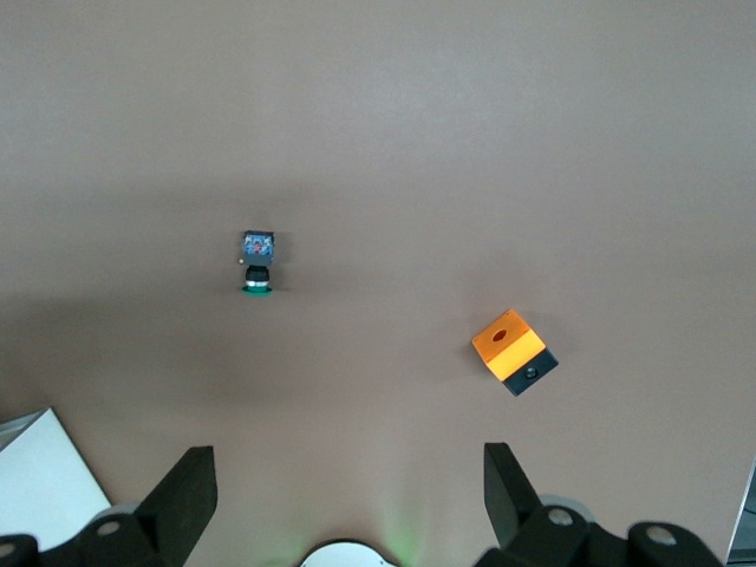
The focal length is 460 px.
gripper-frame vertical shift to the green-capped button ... Up: 4.0 cm.
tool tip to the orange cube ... 44.0 cm.
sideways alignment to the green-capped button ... Left: 13.7 cm.
